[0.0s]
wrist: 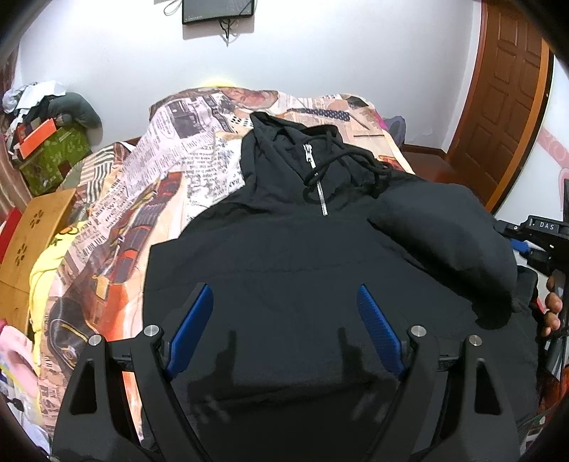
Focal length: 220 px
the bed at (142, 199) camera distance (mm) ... 380
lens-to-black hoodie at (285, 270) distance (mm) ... 225
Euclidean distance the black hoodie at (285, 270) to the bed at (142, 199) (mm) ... 350
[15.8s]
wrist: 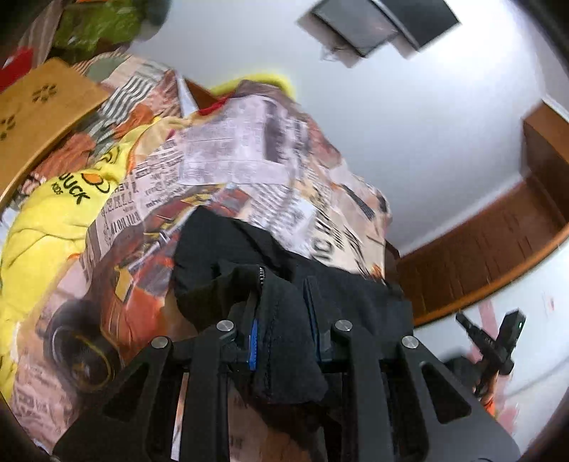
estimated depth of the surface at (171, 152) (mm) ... 345
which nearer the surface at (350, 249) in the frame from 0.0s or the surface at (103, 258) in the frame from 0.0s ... surface at (350, 249) in the frame from 0.0s
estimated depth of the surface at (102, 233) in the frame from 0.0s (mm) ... 316
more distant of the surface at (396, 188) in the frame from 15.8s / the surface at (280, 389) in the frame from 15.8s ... surface at (396, 188) in the frame from 15.8s
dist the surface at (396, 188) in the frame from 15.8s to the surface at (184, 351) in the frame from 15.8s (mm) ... 1888
